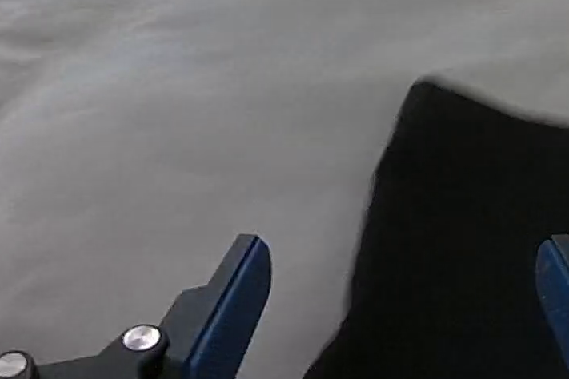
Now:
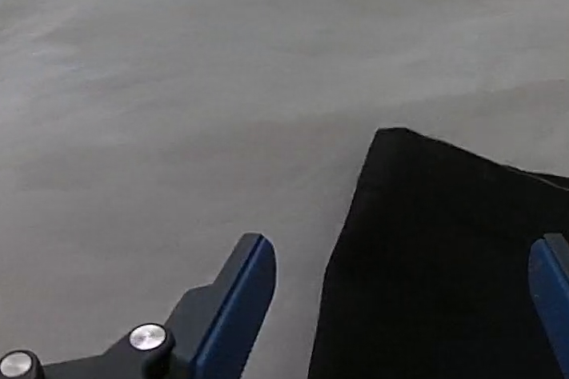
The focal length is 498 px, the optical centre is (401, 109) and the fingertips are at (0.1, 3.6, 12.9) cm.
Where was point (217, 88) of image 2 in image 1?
[288, 60]
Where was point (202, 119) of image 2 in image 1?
[276, 81]
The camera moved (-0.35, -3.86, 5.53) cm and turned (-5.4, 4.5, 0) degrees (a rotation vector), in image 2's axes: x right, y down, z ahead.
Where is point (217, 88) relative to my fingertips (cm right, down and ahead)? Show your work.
In image 1: (288, 60)
Lens distortion: small
Without the rotation = (288, 60) rotated by (5.4, -4.5, 0) degrees = (244, 10)
Shift in y = 10 − 88 = -78 px
Pixels from centre = 10 − 109 = -99 px
Depth = (focal length × move down − pixels from centre × move ahead) / shift = (498 × (-3.86) − (-99) × 5.53) / (-78) = (-1922.28 − (-547.47)) / (-78) = -1374.81 / (-78) = 17.6 cm
Right of the camera ≈ -6.8 cm
Down from the camera ≈ -0.8 cm
Offset = (right, down, depth) − fingertips = (-6.8, -0.8, 17.6) − (0.1, 3.6, 12.9) = (-6.9, -4.4, 4.7) cm
Between the fingers? no
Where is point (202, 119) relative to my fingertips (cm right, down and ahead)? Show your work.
In image 1: (276, 81)
Lens distortion: small
Without the rotation = (276, 81) rotated by (5.4, -4.5, 0) degrees = (232, 32)
Shift in y = 32 − 119 = -87 px
Pixels from centre = 32 − 109 = -77 px
Depth = (focal length × move down − pixels from centre × move ahead) / shift = (498 × (-3.86) − (-77) × 5.53) / (-87) = (-1922.28 − (-425.81)) / (-87) = -1496.47 / (-87) = 17.2 cm
Right of the camera ≈ -7.3 cm
Down from the camera ≈ 0.3 cm
Offset = (right, down, depth) − fingertips = (-7.3, 0.3, 17.2) − (0.1, 3.6, 12.9) = (-7.4, -3.3, 4.3) cm
Between the fingers? no
